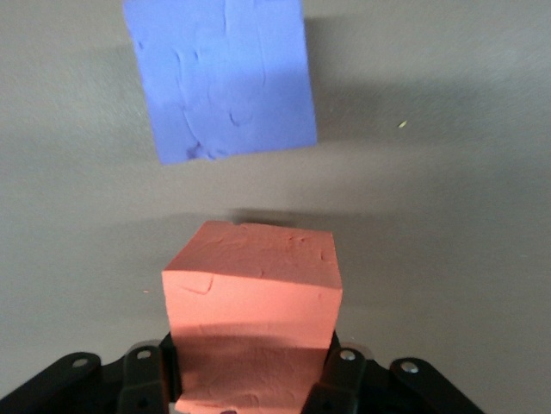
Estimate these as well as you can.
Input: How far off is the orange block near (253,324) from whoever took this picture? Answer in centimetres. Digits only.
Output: 12.2
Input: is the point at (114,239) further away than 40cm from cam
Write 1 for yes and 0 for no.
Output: 0
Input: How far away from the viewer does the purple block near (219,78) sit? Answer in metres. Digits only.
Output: 0.119
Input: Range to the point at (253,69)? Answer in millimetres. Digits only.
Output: 118
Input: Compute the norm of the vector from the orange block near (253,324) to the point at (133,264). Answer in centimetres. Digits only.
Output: 11.7
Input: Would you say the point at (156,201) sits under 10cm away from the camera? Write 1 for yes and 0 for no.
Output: 0
